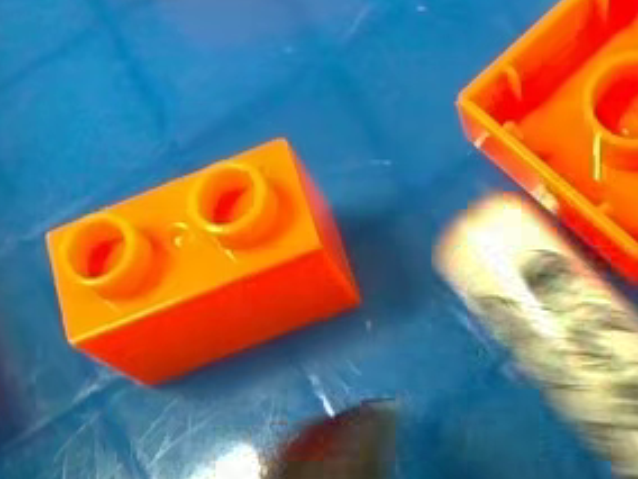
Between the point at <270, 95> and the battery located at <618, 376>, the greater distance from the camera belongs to the point at <270, 95>.
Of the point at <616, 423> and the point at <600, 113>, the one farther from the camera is the point at <600, 113>.
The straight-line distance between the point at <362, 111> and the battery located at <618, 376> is 5.9 centimeters.
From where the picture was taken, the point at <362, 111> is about 13.6 centimeters away.
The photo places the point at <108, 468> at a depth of 12.2 centimeters.
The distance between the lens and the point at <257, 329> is 12.0 centimeters.
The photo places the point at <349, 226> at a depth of 12.8 centimeters.
